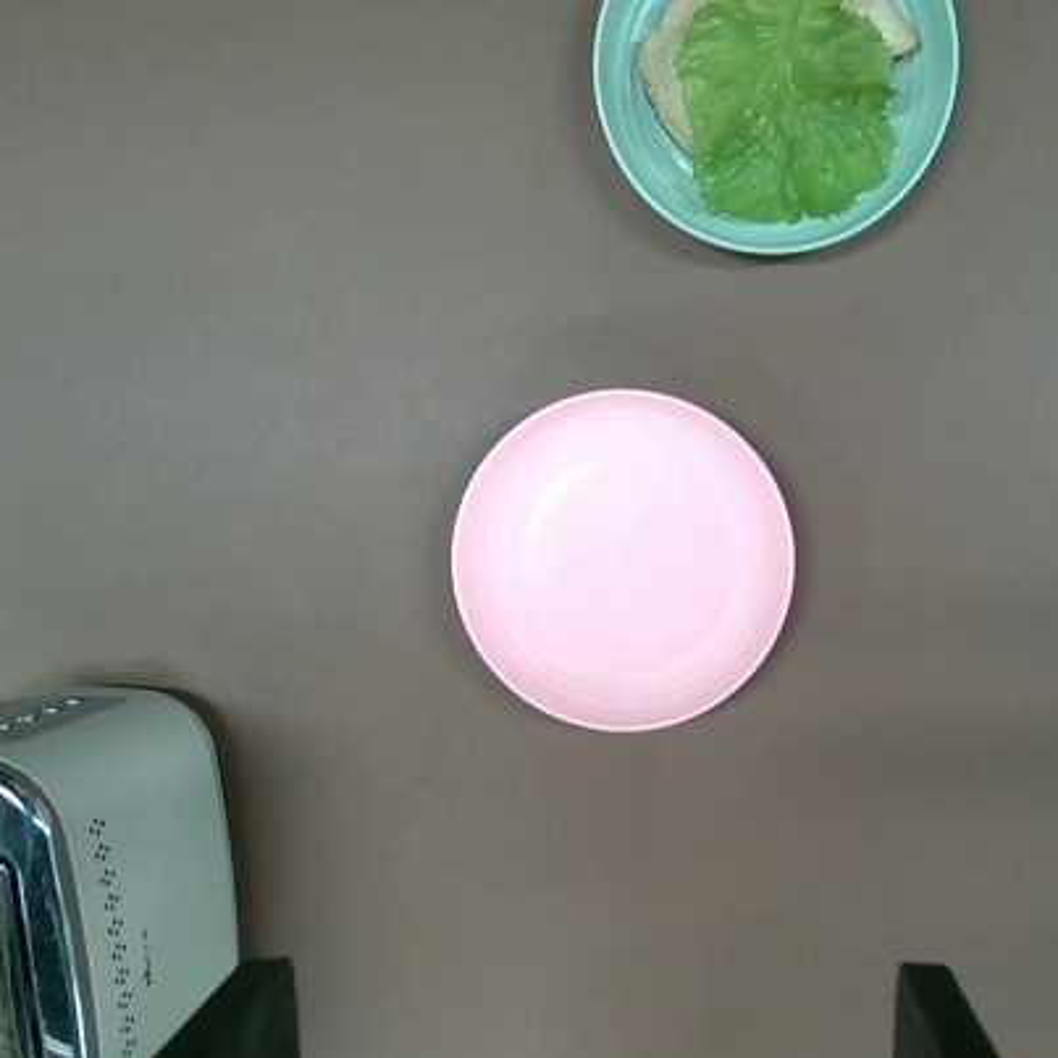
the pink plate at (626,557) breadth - 19.8 centimetres
